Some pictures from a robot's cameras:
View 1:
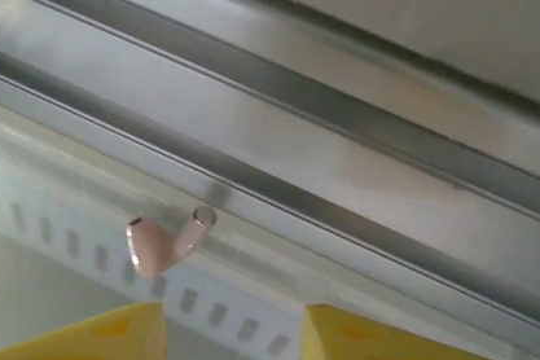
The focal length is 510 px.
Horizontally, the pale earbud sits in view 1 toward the left.
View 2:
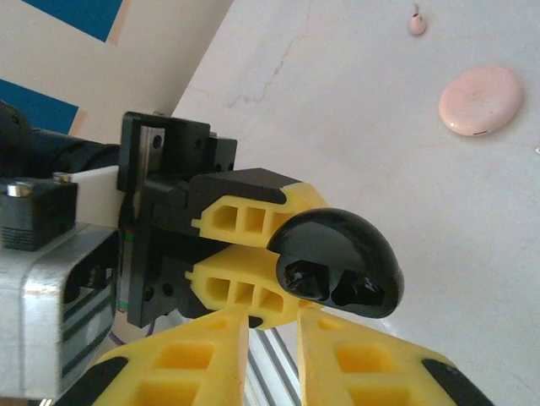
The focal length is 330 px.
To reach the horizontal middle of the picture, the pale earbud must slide left.
